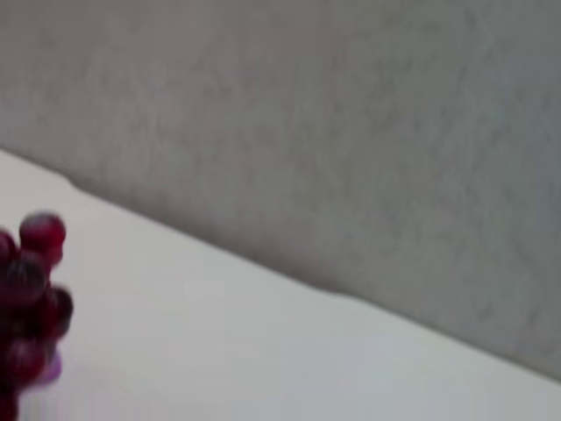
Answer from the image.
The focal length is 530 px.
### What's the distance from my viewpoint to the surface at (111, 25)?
The estimated depth of the surface at (111, 25) from the camera is 627 mm.

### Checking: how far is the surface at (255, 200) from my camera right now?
The surface at (255, 200) is at a depth of 602 mm.

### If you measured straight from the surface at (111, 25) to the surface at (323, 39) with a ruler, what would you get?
The surface at (111, 25) and the surface at (323, 39) are 261 mm apart.

